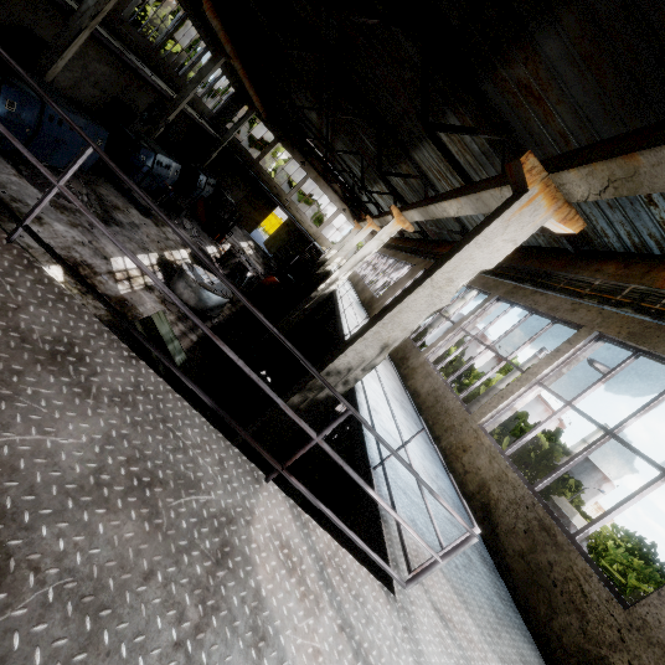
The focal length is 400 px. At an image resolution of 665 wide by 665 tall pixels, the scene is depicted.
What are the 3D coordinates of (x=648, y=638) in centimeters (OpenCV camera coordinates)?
(276, 268, 362)

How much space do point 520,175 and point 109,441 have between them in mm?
5491

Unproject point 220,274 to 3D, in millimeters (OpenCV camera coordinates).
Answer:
(-569, -292, 1976)

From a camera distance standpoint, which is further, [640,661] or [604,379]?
[604,379]

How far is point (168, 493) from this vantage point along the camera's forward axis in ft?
5.39

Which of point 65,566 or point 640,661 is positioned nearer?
point 65,566

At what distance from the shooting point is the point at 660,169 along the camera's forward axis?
3.59m

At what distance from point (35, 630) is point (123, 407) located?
3.00 ft

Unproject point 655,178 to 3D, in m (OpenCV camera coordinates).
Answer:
(2.95, -1.42, 3.71)

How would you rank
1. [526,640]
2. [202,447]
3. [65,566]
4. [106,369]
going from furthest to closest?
[526,640]
[202,447]
[106,369]
[65,566]

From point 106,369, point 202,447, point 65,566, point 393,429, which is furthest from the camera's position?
point 393,429

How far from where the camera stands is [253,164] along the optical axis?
32697mm

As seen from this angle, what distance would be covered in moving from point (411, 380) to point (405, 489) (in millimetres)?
6647

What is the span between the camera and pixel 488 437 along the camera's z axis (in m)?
7.11

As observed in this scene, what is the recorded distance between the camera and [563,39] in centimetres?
574

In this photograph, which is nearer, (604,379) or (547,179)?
(547,179)

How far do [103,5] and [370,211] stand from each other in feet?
83.0

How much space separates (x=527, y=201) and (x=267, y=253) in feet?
110

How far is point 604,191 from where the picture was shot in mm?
4429

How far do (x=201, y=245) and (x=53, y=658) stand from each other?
21.6 meters

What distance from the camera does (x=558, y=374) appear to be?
7.30 m

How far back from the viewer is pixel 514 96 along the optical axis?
7.57 m

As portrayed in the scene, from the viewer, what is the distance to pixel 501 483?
604cm
